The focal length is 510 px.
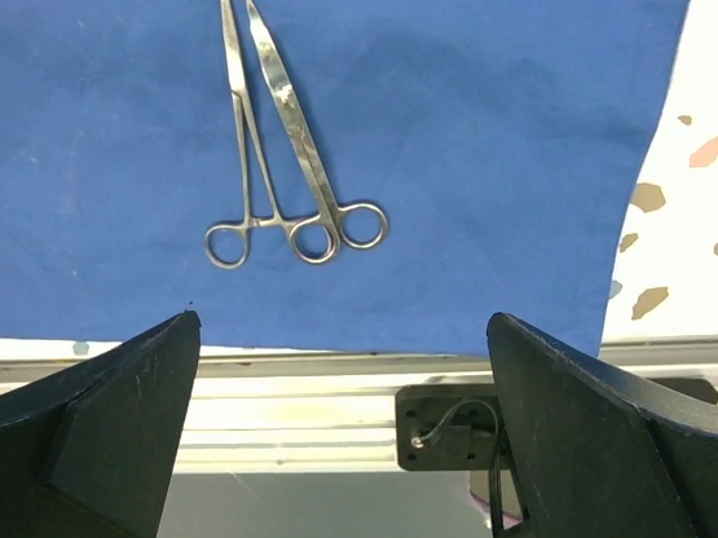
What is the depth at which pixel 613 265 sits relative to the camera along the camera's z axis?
277 millimetres

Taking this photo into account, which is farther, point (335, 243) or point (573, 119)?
point (335, 243)

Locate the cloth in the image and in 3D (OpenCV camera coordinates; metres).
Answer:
[506,91], at (0.068, -0.083, 0.236)

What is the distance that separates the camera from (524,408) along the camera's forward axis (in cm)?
12.1

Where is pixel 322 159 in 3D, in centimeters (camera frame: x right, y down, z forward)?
(-1.8, -5.5, 25.7)

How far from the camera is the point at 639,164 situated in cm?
24.9

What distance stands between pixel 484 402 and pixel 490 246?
111 millimetres

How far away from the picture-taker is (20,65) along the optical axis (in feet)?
0.782

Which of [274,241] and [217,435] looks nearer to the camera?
[274,241]

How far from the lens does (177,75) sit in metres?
0.238

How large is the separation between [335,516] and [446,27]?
34.9 centimetres

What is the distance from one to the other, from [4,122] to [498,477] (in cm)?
34.7

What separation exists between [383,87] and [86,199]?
0.172 meters

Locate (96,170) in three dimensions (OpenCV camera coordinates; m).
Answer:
(-0.139, -0.052, 0.265)

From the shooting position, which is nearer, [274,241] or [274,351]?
[274,241]

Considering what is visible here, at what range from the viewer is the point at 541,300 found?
290 millimetres

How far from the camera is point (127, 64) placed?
23.6 cm

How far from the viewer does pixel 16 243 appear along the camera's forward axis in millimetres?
289
